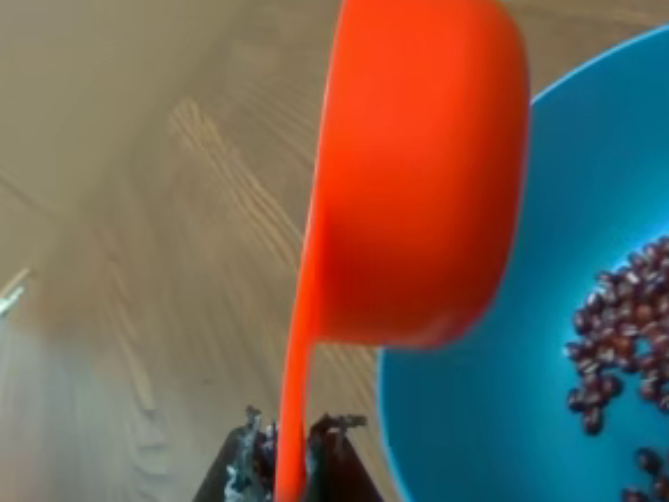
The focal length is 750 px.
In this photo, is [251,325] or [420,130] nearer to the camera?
[420,130]

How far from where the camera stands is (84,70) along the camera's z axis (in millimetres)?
871

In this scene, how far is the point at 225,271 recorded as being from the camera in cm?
56.8

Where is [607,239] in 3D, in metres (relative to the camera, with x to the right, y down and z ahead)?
(0.095, -0.004, 0.267)

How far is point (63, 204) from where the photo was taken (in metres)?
0.931

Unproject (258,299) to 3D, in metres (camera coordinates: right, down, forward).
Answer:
(-0.052, 0.032, 0.514)

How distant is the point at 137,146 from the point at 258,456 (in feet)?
2.889

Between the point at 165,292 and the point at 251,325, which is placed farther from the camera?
the point at 165,292

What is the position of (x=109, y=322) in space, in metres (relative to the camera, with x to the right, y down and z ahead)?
(-0.201, 0.063, 0.672)

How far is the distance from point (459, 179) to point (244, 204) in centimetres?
52.6

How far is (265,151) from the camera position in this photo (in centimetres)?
64.3

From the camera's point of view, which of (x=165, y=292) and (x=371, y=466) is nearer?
(x=371, y=466)

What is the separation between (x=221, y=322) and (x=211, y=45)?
49.2cm

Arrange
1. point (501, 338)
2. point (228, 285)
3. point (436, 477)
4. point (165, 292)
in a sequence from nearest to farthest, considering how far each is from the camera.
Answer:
point (436, 477) → point (501, 338) → point (228, 285) → point (165, 292)

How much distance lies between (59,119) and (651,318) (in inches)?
31.24

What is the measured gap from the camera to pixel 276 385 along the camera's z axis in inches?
17.58

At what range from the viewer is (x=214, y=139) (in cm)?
74.5

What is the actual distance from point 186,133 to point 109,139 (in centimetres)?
15.3

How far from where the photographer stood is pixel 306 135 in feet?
1.975

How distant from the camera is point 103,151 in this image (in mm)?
920

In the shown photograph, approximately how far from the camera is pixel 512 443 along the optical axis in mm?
242

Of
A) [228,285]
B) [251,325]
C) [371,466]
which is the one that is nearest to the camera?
[371,466]

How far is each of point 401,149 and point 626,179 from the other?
18.6cm
